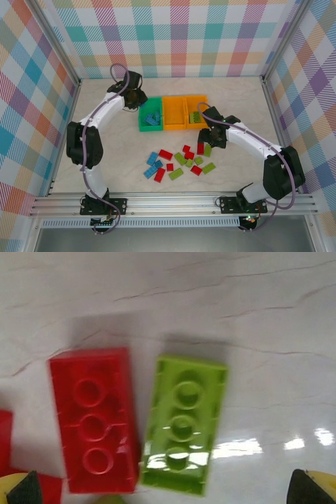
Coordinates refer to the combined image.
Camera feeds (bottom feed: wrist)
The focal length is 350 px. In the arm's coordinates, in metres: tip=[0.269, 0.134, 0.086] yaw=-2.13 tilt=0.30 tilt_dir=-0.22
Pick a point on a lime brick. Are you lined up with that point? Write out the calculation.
Lime brick: pixel (184, 422)
Going straight down, the gripper lands at: (177, 412)
Offset right in the picture ~ 0.003 m
Offset up in the picture ~ -0.005 m
Picture right, in the arm's axes = (cos(yaw), sin(yaw)) = (cos(-2.13), sin(-2.13)) = (-0.531, -0.848)
Picture up, in the arm's axes = (-sin(yaw), cos(yaw)) = (0.848, -0.531)
Move = offset right * picture right + offset up * picture up = 0.003 * (-0.531, -0.848) + (-0.005) * (0.848, -0.531) = (-0.006, 0.000) m
New position = tip + move = (0.269, 0.134) + (-0.006, 0.000) = (0.263, 0.134) m
Distance to move = sqrt((-0.006)**2 + 0.000**2) = 0.006 m
Lined up (within 0.02 m)? 0.006 < 0.02, so yes
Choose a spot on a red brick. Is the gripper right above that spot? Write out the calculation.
Red brick: pixel (94, 418)
Going straight down, the gripper lands at: (177, 412)
Offset right in the picture ~ -0.036 m
Offset up in the picture ~ -0.001 m
Picture right, in the arm's axes = (cos(yaw), sin(yaw)) = (cos(-2.13), sin(-2.13)) = (-0.531, -0.848)
Picture up, in the arm's axes = (-sin(yaw), cos(yaw)) = (0.848, -0.531)
Move = offset right * picture right + offset up * picture up = -0.036 * (-0.531, -0.848) + (-0.001) * (0.848, -0.531) = (0.018, 0.031) m
New position = tip + move = (0.269, 0.134) + (0.018, 0.031) = (0.287, 0.165) m
Distance to move = sqrt(0.018**2 + 0.031**2) = 0.036 m
Lined up (within 0.02 m)? 0.036 >= 0.02, so no
